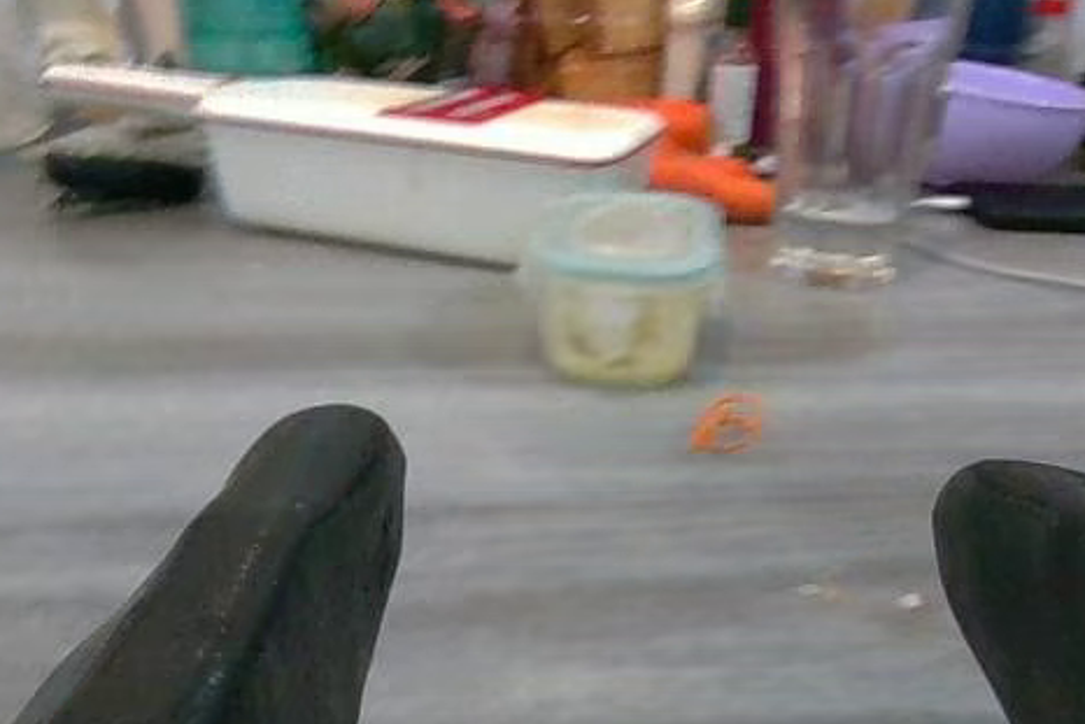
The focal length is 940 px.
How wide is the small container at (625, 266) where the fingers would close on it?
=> 5.8 centimeters
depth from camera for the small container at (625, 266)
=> 29.0 centimeters
